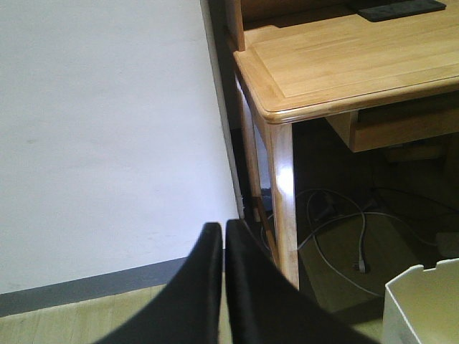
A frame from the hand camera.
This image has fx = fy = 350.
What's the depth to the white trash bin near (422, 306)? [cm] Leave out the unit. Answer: 64.3
